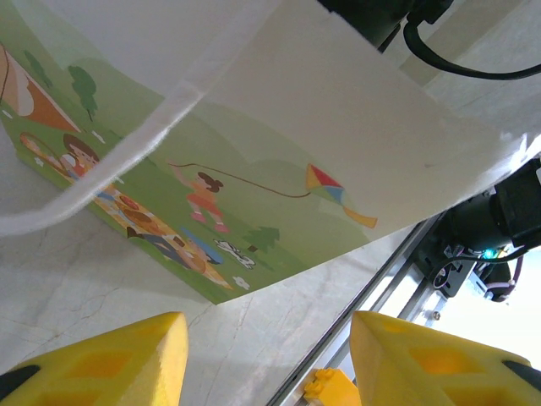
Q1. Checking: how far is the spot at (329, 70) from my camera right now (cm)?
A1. 7 cm.

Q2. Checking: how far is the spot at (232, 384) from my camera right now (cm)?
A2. 28 cm.

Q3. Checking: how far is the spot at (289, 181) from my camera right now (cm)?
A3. 10 cm.

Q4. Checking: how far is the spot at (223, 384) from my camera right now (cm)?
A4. 27 cm.

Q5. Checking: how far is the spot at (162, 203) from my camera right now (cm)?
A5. 17 cm.

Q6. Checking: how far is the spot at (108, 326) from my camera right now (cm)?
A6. 26 cm.

